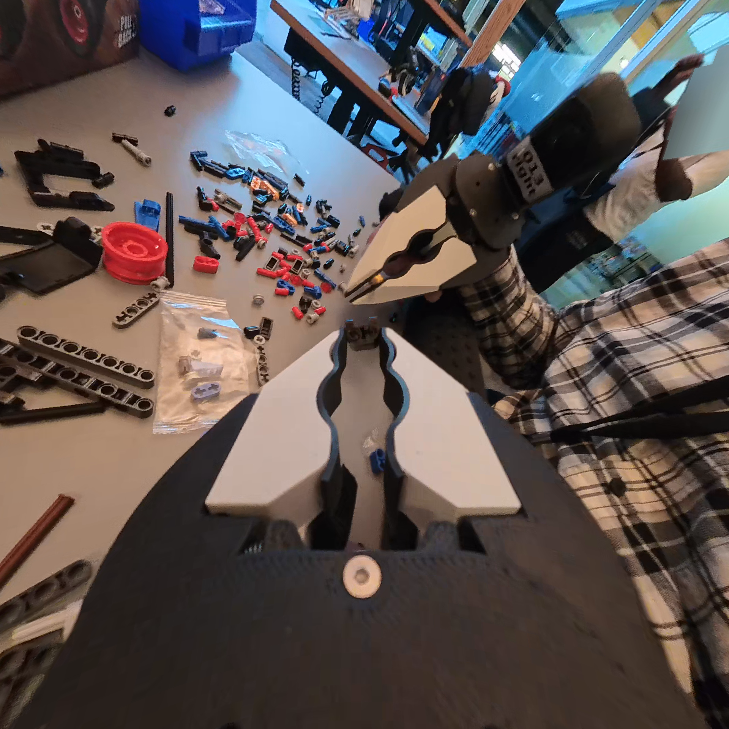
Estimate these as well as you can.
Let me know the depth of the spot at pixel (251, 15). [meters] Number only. 0.441
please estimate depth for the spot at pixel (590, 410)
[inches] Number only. 10.1
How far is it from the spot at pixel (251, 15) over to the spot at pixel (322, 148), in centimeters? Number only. 20.2
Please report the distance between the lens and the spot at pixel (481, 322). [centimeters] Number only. 38.0
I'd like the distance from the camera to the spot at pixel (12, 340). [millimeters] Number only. 137
